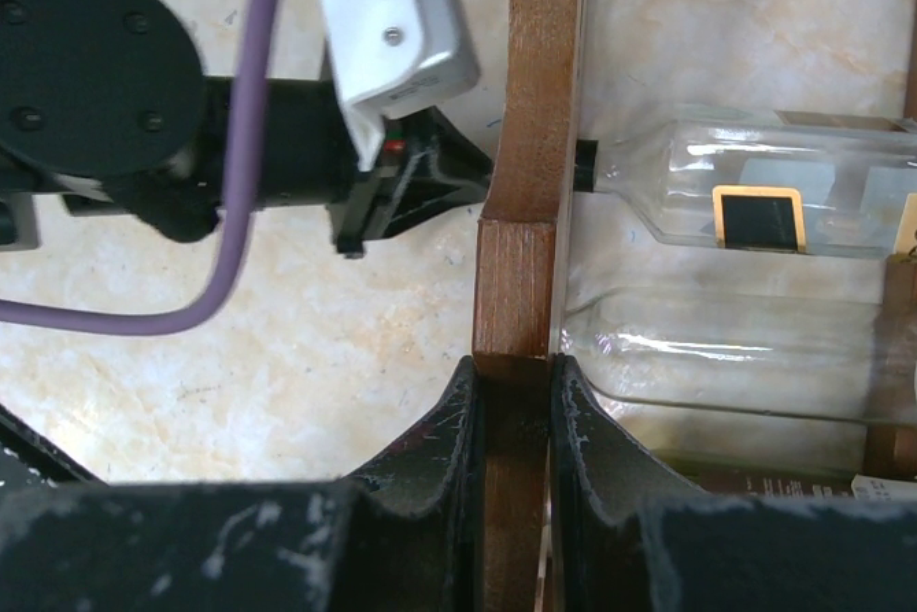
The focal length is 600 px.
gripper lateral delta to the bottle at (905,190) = Right 17.8 cm.
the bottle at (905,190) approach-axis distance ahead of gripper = 13.4 cm.
